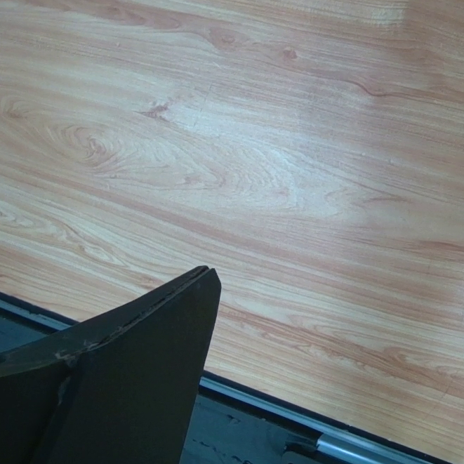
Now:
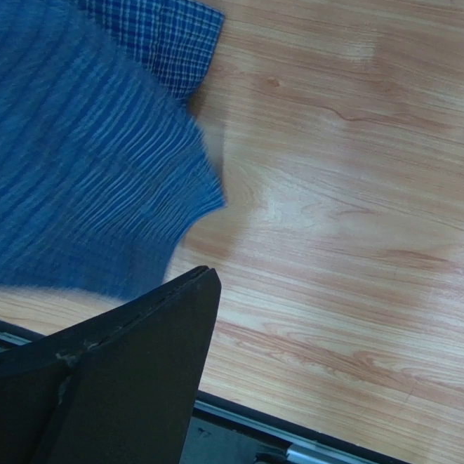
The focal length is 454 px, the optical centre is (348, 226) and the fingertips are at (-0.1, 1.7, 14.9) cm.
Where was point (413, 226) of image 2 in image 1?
[449, 215]
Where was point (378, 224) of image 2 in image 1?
[410, 212]
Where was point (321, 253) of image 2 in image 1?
[347, 244]
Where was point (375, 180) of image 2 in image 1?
[407, 164]
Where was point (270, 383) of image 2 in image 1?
[298, 375]
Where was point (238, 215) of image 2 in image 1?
[257, 202]
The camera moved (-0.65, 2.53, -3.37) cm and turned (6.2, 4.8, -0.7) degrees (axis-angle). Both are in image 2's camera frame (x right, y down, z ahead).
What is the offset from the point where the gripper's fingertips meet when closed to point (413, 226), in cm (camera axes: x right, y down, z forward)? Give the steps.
In image 1: (449, 215)
Lens distortion: small
With the camera's turn undone = (449, 215) rotated by (-6.2, -4.8, 0.7) degrees = (410, 265)
Parallax in y = 265 − 226 = 39 px
Pixels from centre = 265 − 226 = 39 px
Depth = (focal length × move down − pixels from centre × move ahead) / parallax = (454 × 2.53 − 39 × (-3.37)) / 39 = (1148.62 − (-131.43)) / 39 = 1280.05 / 39 = 32.8 cm
Right of the camera = (x − centre x) × depth / focal length = (413 − 348) × 32.8 / 454 = 4.7 cm
Down from the camera = (y − centre y) × depth / focal length = (226 − 226) × 32.8 / 454 = 0.0 cm
Offset = (right, down, depth) − fingertips = (4.7, 0.0, 32.8) − (-0.1, 1.7, 14.9) = (4.8, -1.7, 17.9) cm
Would the fingertips close on that exact spot? no
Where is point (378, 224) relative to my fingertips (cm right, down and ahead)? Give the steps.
In image 1: (410, 212)
Lens distortion: small
With the camera's turn undone = (410, 212) rotated by (-6.2, -4.8, 0.7) degrees = (372, 262)
Parallax in y = 262 − 224 = 38 px
Pixels from centre = 262 − 226 = 36 px
Depth = (focal length × move down − pixels from centre × move ahead) / parallax = (454 × 2.53 − 36 × (-3.37)) / 38 = (1148.62 − (-121.32)) / 38 = 1269.94 / 38 = 33.4 cm
Right of the camera = (x − centre x) × depth / focal length = (378 − 348) × 33.4 / 454 = 2.2 cm
Down from the camera = (y − centre y) × depth / focal length = (224 − 226) × 33.4 / 454 = -0.1 cm
Offset = (right, down, depth) − fingertips = (2.2, -0.1, 33.4) − (-0.1, 1.7, 14.9) = (2.3, -1.8, 18.5) cm
Would the fingertips close on that exact spot? no
